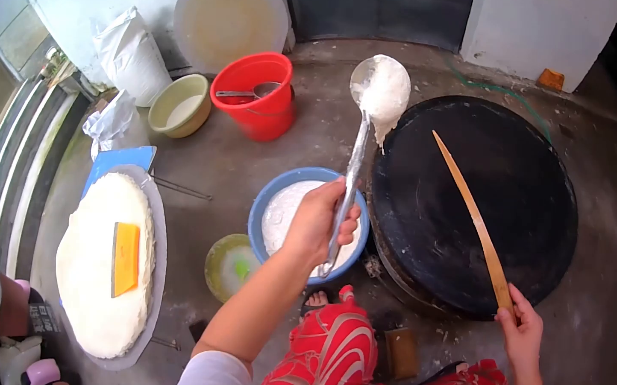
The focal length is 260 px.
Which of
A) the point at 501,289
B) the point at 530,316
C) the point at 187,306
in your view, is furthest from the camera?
the point at 187,306

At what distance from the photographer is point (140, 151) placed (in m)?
0.676

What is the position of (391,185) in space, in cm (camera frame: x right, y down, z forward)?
(18.2, -1.6, 55.7)

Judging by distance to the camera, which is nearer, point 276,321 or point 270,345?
point 276,321

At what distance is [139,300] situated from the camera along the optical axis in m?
0.448

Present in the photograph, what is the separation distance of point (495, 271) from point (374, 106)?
0.325 metres

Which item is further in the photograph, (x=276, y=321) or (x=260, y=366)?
(x=260, y=366)

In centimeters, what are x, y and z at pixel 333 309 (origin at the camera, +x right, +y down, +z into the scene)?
(3.8, 19.2, 40.0)

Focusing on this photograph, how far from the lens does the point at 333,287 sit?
0.787 meters

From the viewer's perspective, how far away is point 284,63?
34.66 inches

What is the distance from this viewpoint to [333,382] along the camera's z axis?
1.074 feet

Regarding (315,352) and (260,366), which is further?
(260,366)

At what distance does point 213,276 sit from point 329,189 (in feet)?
2.035

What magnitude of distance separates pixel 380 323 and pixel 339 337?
43.0 cm

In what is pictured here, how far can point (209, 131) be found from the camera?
3.712 ft

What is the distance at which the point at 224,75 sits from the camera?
2.852 feet

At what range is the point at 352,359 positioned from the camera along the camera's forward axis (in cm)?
33.1

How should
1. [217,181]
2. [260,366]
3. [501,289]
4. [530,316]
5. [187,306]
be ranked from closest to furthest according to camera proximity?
[530,316] → [501,289] → [260,366] → [187,306] → [217,181]

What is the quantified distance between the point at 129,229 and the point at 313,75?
102.4 centimetres

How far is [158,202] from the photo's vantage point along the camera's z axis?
0.569m

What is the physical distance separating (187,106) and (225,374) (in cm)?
111.7

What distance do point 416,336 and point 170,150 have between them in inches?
49.89

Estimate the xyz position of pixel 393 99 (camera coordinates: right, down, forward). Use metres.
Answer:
(0.129, -0.146, 0.377)
